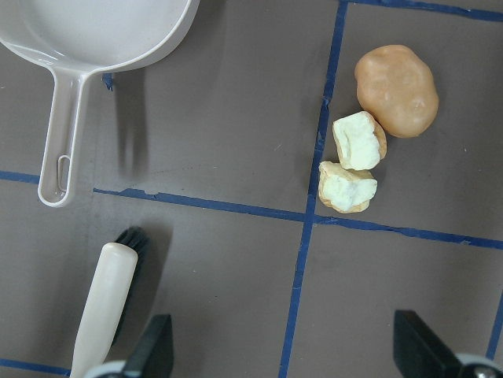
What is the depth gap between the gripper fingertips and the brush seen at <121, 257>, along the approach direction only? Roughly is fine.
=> 24 centimetres
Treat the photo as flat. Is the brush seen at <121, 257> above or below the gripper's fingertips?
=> Above
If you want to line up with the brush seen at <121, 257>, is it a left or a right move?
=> Left
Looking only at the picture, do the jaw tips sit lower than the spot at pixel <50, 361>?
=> No
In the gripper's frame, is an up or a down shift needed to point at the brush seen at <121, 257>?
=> Down
